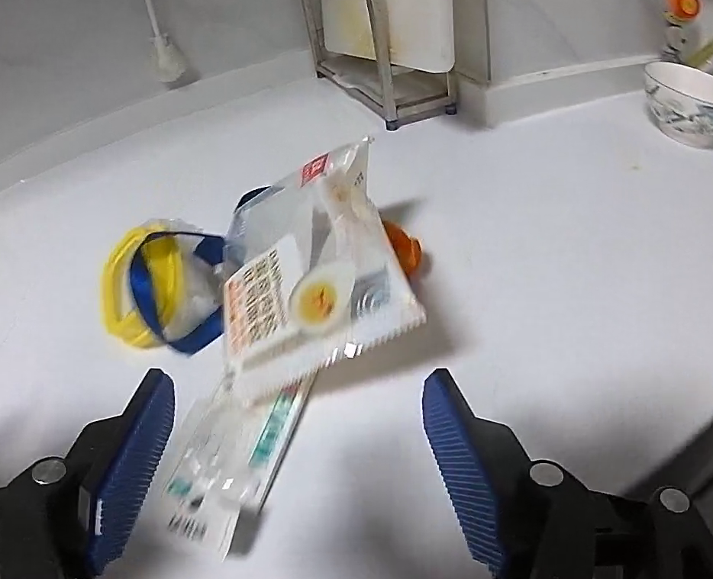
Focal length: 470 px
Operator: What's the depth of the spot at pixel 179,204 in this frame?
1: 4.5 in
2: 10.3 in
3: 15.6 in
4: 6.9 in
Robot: 3: 15.6 in
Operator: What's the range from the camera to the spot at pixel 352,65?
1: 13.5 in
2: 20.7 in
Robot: 2: 20.7 in
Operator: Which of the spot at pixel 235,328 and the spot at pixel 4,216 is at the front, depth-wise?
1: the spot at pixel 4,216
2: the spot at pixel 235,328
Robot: 2: the spot at pixel 235,328
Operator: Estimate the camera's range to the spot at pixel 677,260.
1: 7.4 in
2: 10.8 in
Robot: 2: 10.8 in
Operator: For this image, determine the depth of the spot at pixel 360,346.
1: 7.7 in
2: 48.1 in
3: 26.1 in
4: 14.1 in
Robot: 1: 7.7 in
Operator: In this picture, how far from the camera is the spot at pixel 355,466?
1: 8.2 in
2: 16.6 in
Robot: 1: 8.2 in
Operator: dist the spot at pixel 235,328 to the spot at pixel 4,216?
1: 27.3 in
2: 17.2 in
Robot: 2: 17.2 in
